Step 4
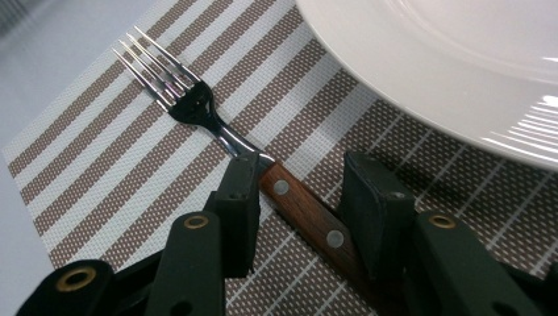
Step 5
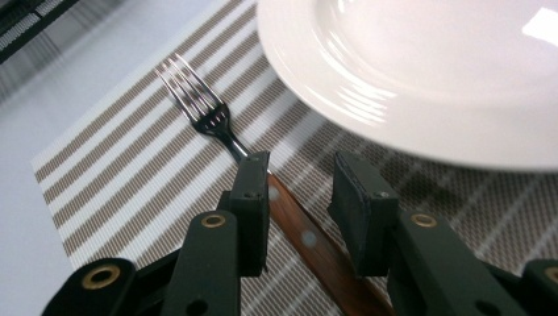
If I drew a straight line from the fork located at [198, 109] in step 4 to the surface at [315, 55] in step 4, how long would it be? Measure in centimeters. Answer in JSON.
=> {"result_cm": 6.3}
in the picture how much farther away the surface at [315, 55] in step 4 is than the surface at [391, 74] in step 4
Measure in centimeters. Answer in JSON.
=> {"result_cm": 5.0}
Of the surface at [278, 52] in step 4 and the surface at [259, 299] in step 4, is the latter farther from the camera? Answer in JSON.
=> {"result": false}
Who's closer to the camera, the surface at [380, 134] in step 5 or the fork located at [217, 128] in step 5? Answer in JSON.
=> {"result": "surface at [380, 134] in step 5"}
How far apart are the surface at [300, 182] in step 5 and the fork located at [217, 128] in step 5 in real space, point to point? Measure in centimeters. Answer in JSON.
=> {"result_cm": 6.2}
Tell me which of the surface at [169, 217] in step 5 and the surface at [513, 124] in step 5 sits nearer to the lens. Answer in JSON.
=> {"result": "surface at [513, 124] in step 5"}
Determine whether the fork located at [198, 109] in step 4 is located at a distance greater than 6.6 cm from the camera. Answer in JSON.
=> {"result": true}
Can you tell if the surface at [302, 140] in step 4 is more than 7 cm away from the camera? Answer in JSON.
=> {"result": true}
